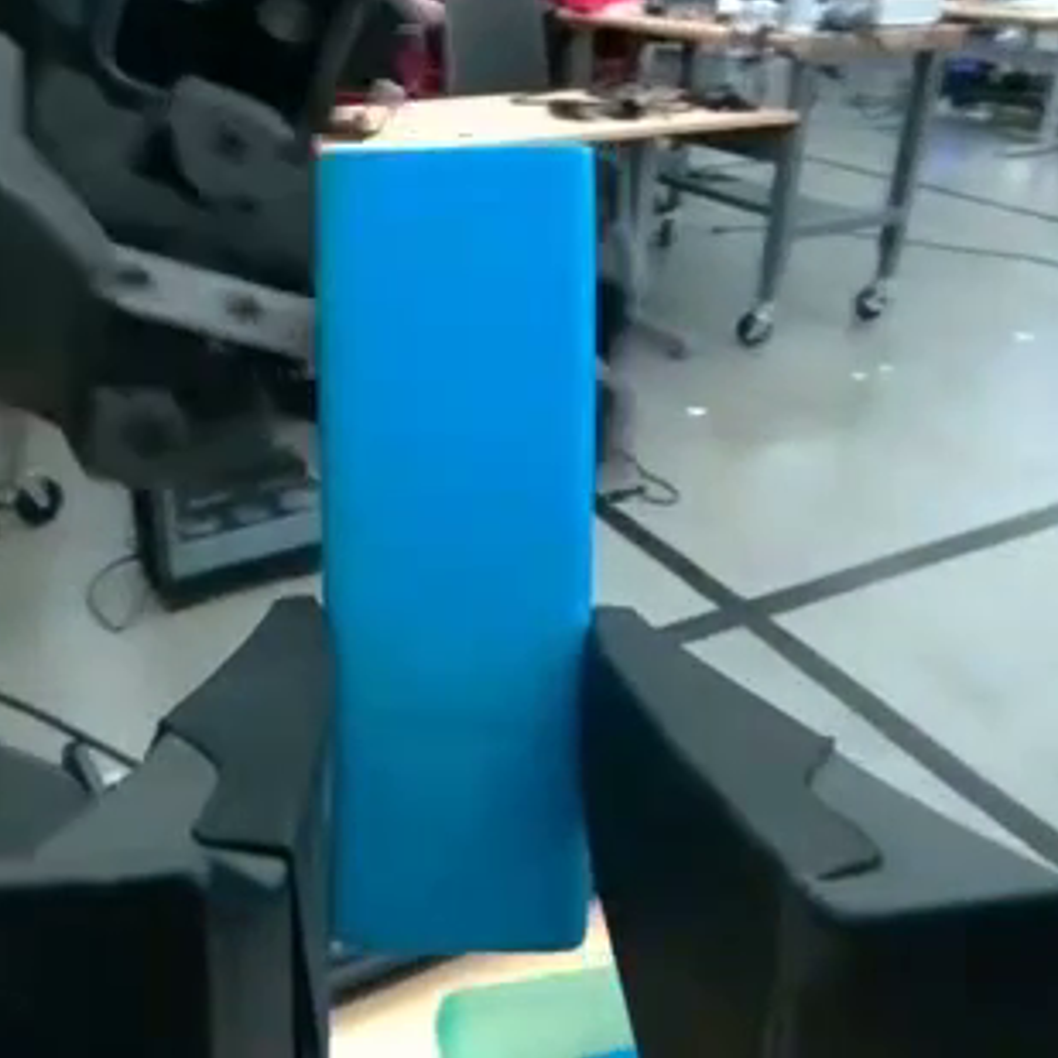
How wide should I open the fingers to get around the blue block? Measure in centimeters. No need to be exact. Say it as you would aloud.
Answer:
Two centimetres.
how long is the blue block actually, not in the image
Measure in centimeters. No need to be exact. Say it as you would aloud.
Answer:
Seven centimetres.
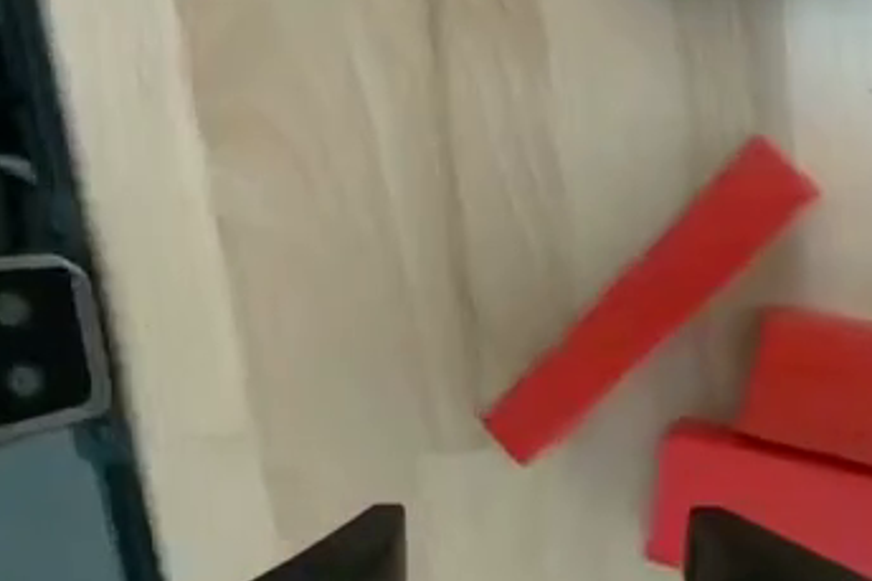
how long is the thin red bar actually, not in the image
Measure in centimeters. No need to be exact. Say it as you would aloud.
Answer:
Eight centimetres.
